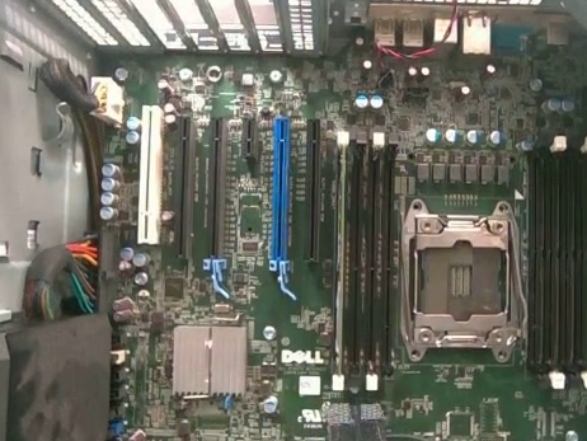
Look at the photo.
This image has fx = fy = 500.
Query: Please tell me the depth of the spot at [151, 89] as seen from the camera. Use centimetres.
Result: 33.5 centimetres
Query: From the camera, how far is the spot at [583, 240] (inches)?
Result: 12.2 inches
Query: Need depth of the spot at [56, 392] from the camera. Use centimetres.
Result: 24.2 centimetres
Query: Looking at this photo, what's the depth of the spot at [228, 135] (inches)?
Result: 13.0 inches
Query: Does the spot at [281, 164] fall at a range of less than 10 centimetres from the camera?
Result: nope
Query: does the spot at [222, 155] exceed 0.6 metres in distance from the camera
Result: nope
